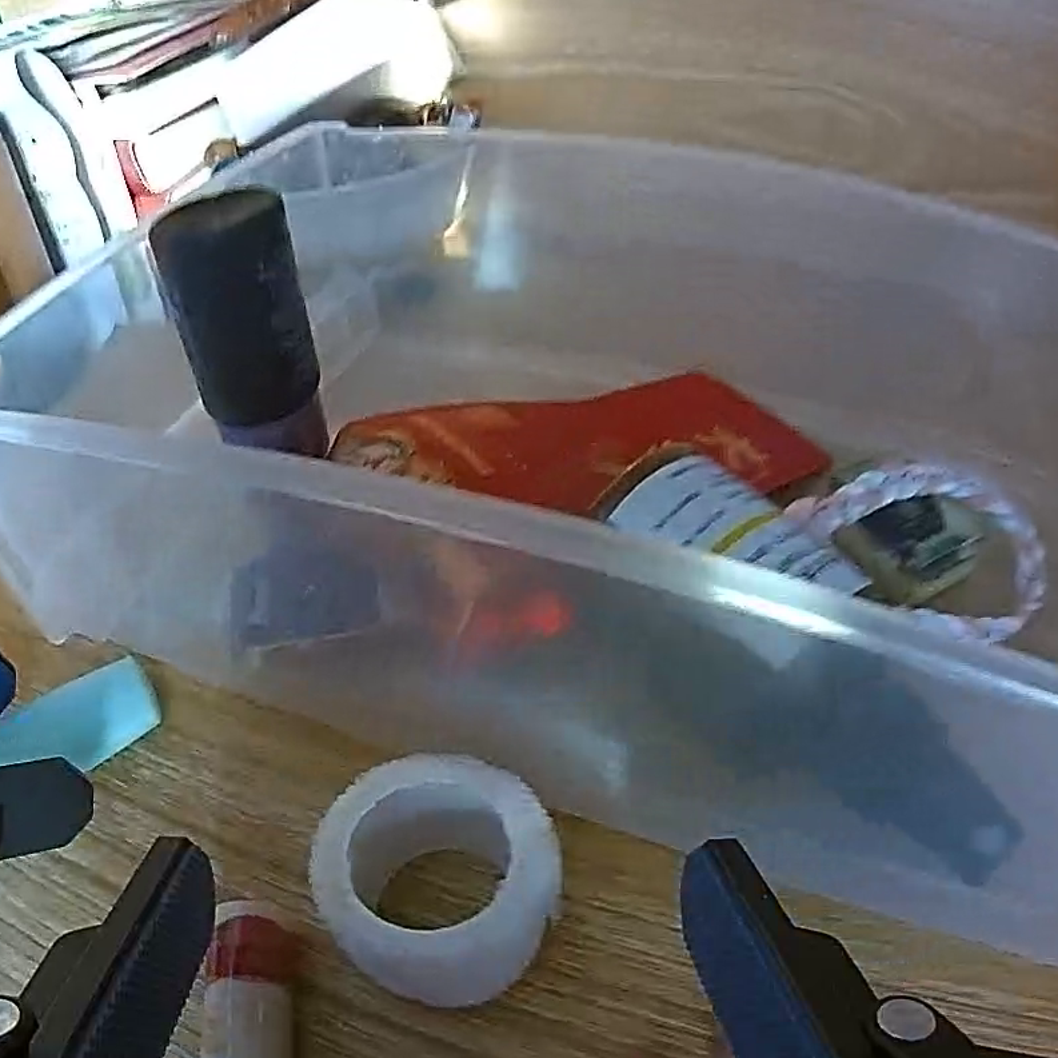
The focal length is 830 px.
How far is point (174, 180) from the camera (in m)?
0.278
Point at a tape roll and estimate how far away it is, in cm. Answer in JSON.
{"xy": [408, 807], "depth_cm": 13.7}
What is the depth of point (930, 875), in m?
0.115
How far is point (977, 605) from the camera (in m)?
0.163
